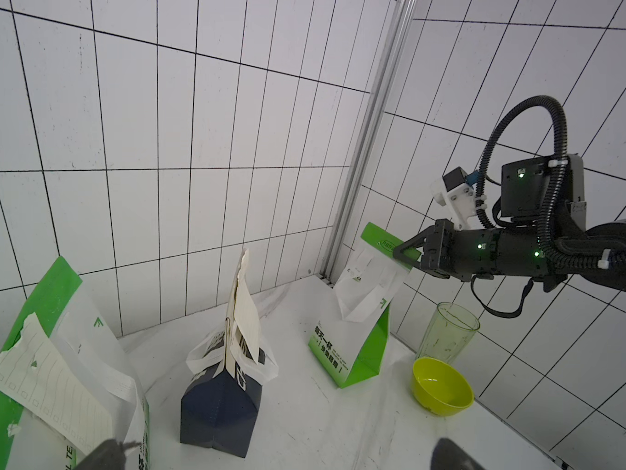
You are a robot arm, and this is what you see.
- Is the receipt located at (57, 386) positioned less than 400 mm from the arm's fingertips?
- yes
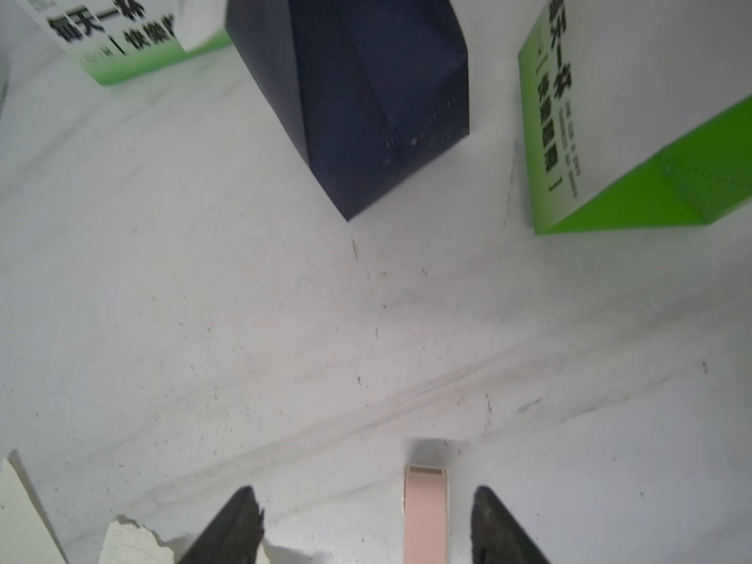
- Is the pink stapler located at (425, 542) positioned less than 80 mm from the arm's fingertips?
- no
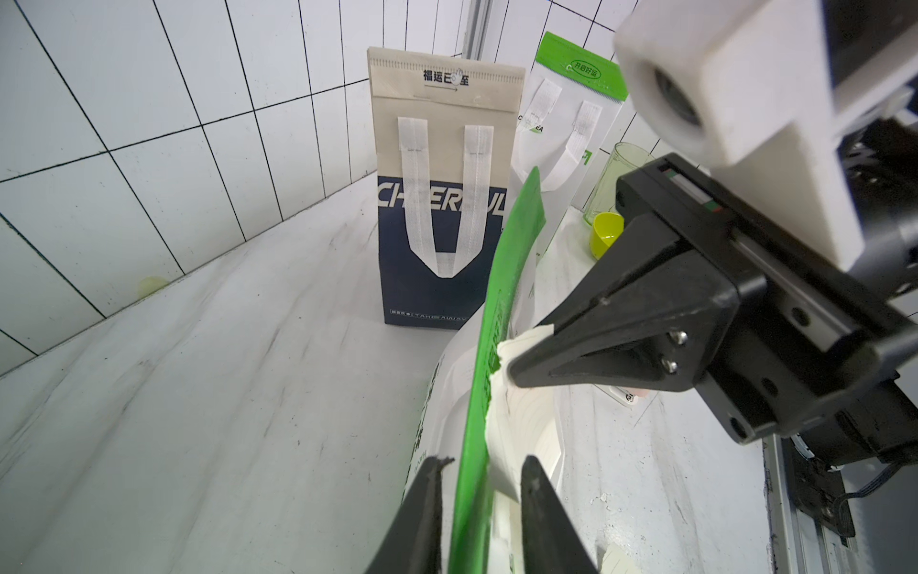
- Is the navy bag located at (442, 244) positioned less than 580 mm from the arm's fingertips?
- yes
